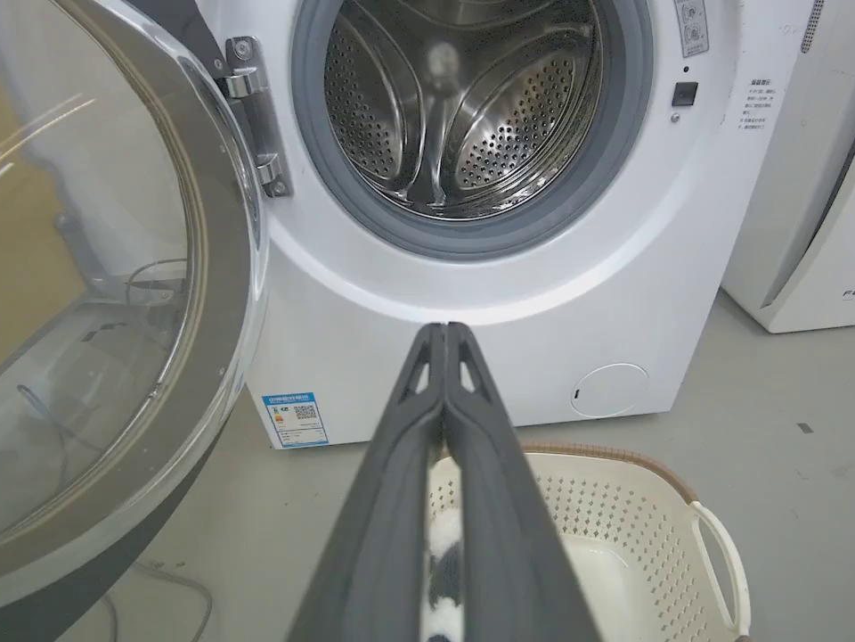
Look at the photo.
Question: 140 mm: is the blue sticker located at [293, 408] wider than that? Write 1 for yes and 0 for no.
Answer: 0

